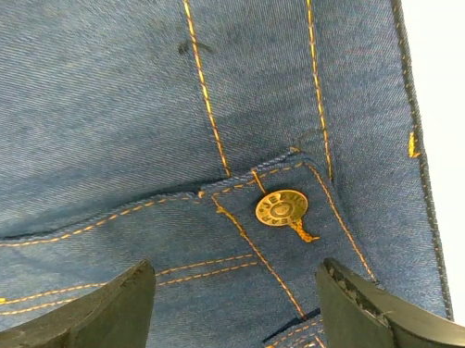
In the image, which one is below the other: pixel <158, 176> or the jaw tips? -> the jaw tips
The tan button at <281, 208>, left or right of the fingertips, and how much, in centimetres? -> right: 1.9
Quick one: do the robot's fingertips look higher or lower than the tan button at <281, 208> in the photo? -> lower
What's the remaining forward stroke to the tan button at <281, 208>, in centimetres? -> 1.4
